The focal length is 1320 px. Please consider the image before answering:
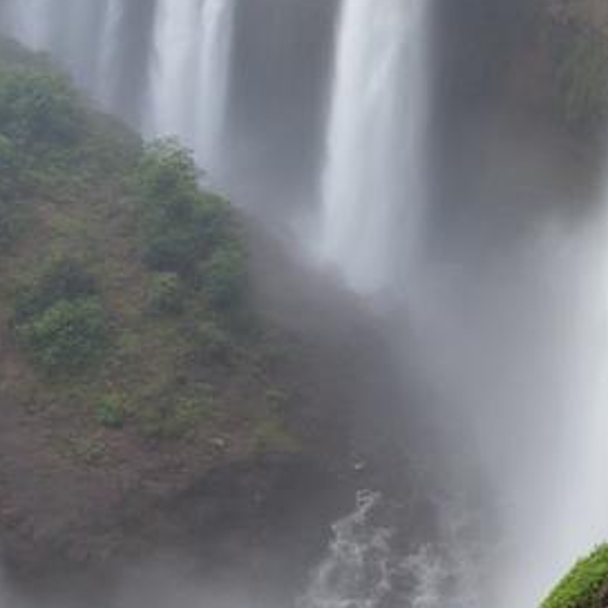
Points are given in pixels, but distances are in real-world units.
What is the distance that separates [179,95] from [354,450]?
15142 mm

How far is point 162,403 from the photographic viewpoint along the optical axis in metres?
24.8

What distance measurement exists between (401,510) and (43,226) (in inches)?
382

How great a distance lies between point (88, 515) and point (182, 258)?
20.6 ft

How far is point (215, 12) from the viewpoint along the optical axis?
35.9 metres

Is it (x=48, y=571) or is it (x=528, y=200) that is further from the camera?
(x=528, y=200)

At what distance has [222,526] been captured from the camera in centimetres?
2345

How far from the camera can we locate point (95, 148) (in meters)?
30.7

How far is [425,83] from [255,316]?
8.06 m

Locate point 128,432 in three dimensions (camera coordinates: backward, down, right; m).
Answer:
(-24.31, 2.27, -3.12)

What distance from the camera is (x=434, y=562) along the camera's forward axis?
23.2 meters

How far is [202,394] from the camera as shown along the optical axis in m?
25.1

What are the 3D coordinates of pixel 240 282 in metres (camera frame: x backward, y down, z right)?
(-26.81, -0.44, -1.27)

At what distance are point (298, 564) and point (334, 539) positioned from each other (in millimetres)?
813

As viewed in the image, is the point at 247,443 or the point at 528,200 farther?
the point at 528,200

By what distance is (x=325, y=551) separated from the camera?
2355cm

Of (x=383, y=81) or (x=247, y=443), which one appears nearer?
(x=247, y=443)

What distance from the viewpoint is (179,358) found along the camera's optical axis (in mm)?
25650

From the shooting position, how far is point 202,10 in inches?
1424

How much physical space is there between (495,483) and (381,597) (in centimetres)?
344

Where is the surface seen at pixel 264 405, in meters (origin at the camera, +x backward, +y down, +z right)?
(-25.18, 1.88, -0.71)
